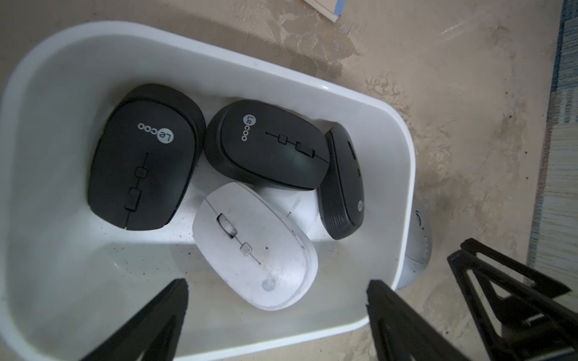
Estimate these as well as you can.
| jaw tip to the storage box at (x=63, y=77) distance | 0.135 meters |
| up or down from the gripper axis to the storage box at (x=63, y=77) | up |
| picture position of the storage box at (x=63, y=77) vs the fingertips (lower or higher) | higher |
